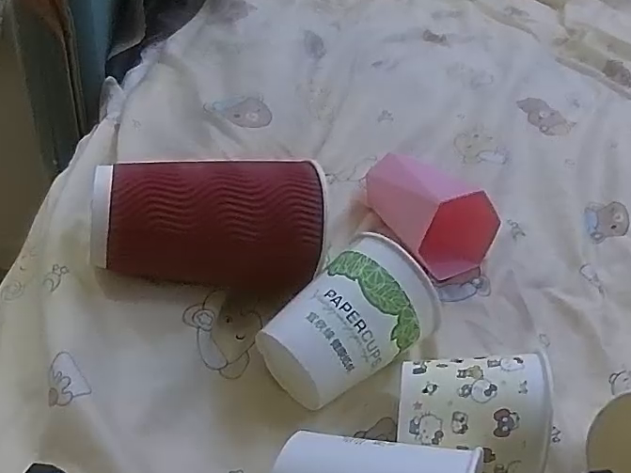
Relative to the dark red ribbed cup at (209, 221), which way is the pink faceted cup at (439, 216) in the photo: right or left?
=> Right.
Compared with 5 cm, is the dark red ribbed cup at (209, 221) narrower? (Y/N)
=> N.
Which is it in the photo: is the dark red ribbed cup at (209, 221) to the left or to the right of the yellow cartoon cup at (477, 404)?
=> Left.
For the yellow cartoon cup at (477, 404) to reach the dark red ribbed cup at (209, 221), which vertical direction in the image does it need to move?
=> Up.
